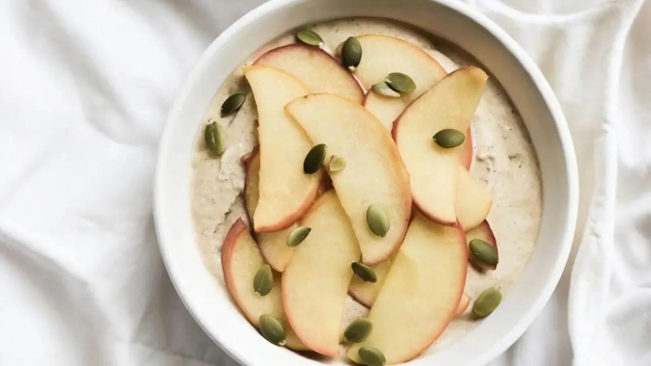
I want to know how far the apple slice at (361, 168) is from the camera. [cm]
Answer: Around 37.8 cm
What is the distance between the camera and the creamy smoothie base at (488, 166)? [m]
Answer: Around 0.398 m
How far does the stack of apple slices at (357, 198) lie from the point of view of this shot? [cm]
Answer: Around 37.8 cm
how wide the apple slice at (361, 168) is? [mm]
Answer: Around 26 mm
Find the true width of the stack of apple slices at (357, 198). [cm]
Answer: Around 8.9 cm
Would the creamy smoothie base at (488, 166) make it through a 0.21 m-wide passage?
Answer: Yes
